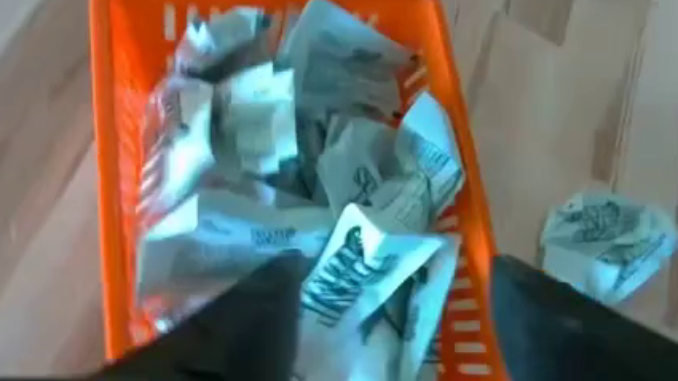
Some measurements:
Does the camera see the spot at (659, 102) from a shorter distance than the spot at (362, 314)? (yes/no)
No
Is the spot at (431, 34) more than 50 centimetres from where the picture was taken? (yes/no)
No
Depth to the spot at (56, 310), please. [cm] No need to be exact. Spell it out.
Eighteen centimetres
